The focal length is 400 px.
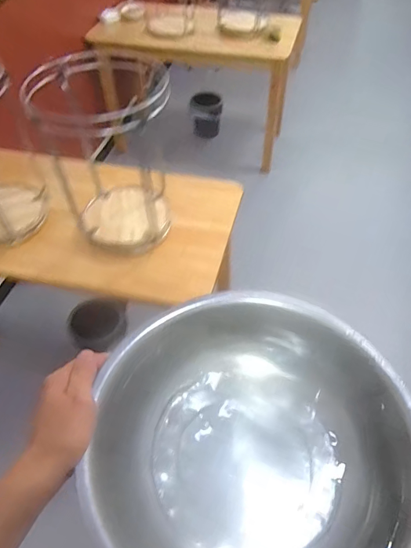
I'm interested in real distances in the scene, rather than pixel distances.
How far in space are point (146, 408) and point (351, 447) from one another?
0.854ft

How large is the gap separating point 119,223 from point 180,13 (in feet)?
5.53

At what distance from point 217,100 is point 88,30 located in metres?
0.83

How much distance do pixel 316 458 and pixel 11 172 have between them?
4.826ft

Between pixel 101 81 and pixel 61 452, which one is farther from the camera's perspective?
pixel 101 81

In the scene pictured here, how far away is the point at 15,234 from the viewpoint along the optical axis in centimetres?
129.9

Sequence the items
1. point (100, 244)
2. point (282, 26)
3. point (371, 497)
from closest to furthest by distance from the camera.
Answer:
1. point (371, 497)
2. point (100, 244)
3. point (282, 26)

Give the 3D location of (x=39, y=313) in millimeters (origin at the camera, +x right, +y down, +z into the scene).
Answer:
(-847, 207, 2064)

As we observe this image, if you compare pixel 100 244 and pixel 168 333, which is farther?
pixel 100 244

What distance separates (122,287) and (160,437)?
850 millimetres

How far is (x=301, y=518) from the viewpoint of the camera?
1.486 ft

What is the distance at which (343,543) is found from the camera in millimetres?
419

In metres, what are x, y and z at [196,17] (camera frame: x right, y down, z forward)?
(-0.046, -1.443, 2.380)

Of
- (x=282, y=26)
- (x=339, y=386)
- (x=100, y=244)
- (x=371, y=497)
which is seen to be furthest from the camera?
(x=282, y=26)

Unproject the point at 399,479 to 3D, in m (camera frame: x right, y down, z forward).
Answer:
(0.220, 0.234, 0.434)

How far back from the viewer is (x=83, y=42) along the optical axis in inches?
92.23

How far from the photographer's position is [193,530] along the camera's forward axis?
438 mm

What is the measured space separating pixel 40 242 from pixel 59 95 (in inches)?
17.37

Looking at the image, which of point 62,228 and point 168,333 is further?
point 62,228

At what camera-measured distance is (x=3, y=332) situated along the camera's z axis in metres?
1.97

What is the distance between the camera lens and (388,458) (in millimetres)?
451

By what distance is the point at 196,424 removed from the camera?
0.51 meters

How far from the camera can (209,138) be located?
2.82m
